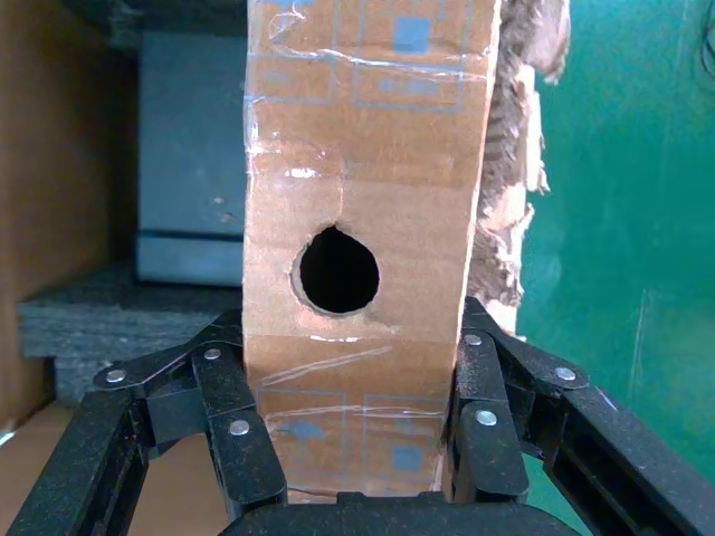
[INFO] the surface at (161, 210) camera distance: 398mm.
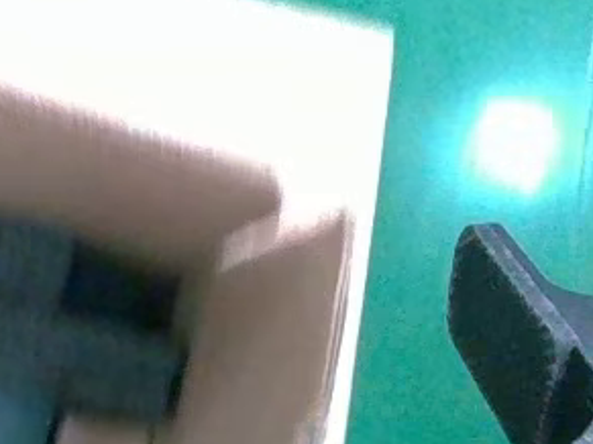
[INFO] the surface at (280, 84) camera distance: 475mm.
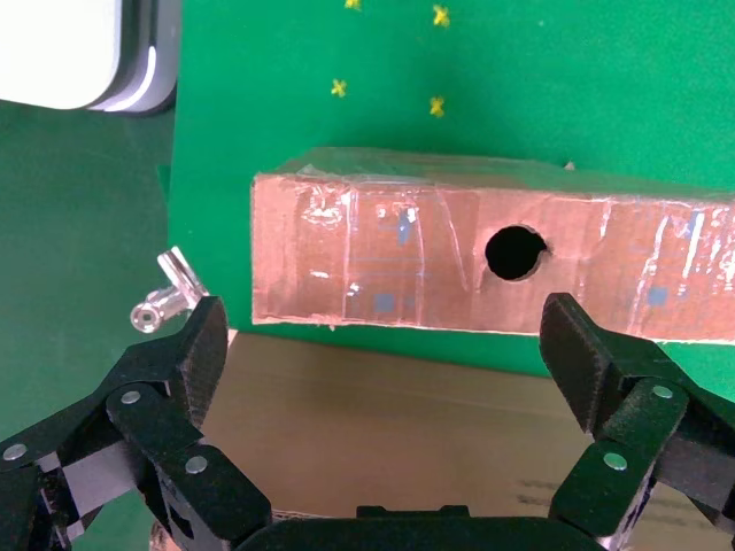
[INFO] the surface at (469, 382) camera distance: 390mm.
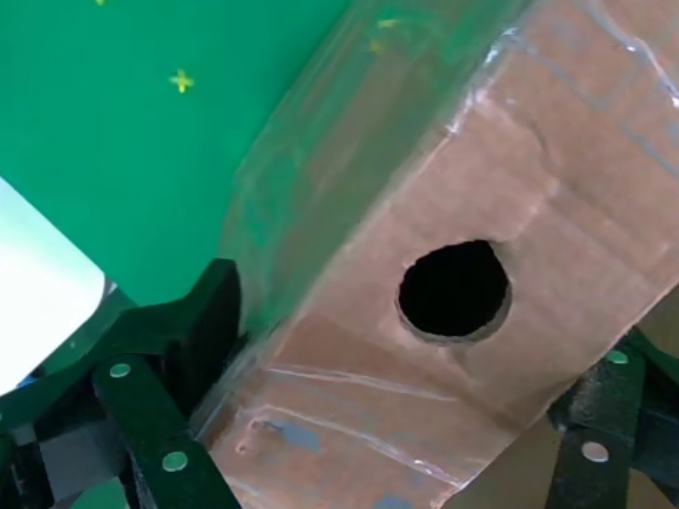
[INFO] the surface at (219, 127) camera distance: 329mm.
